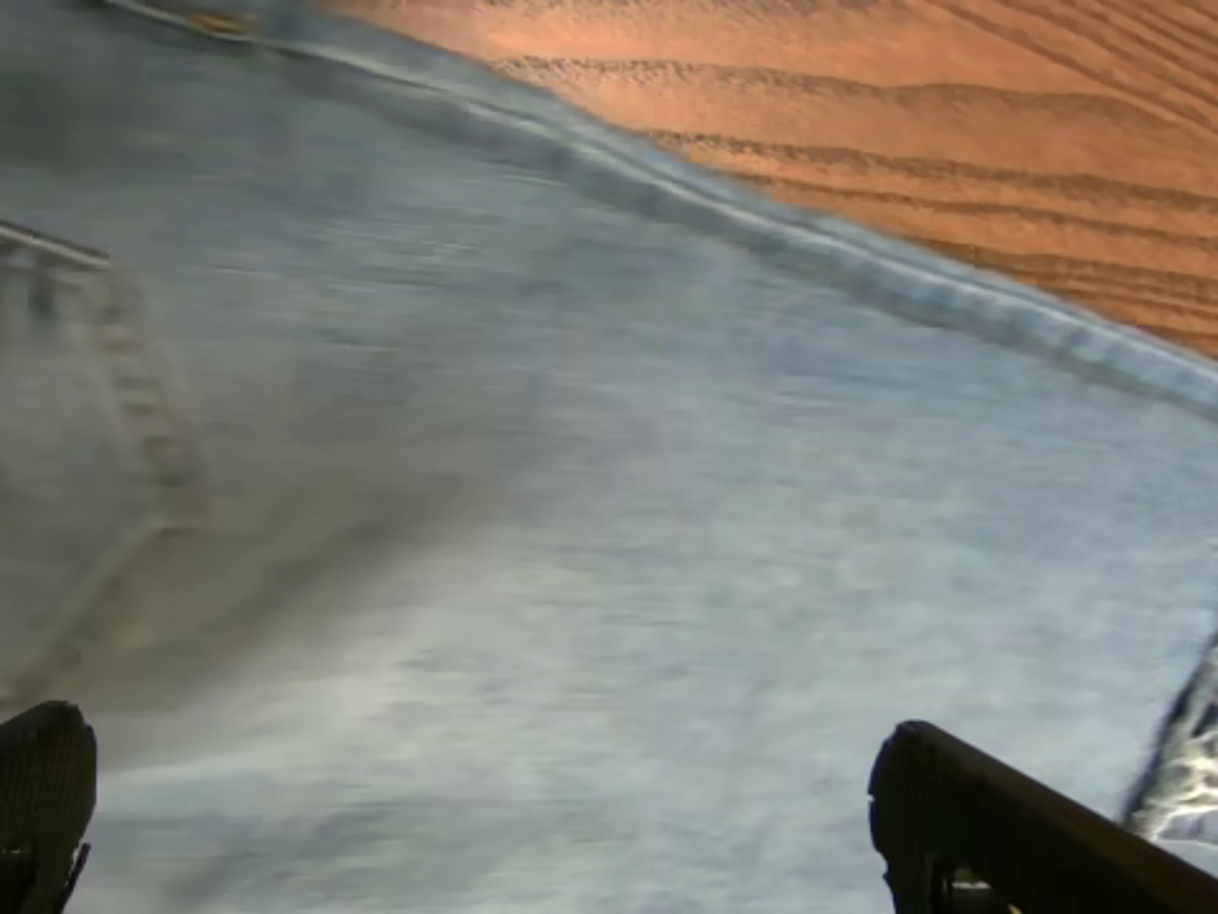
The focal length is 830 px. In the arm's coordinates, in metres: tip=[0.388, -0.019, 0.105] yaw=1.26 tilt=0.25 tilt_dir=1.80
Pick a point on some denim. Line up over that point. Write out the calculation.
Denim: pixel (293, 410)
Spot straight below the gripper: (385, 450)
Error right in the image ~ -0.022 m
Error up in the image ~ 0.012 m
Image right, in the arm's axes = (cos(yaw), sin(yaw)) = (cos(1.26), sin(1.26)) = (0.306, 0.952)
Image up, in the arm's axes = (-sin(yaw), cos(yaw)) = (-0.952, 0.306)
Move = error right * image right + error up * image up = -0.022 * (0.306, 0.952) + 0.012 * (-0.952, 0.306) = (-0.018, -0.017) m
Goal = tip + move = (0.388, -0.019) + (-0.018, -0.017) = (0.370, -0.036) m
Distance to move = sqrt((-0.018)**2 + (-0.017)**2) = 0.025 m
Lined up to begin with (within 0.02 m)? 0.025 >= 0.02, so no
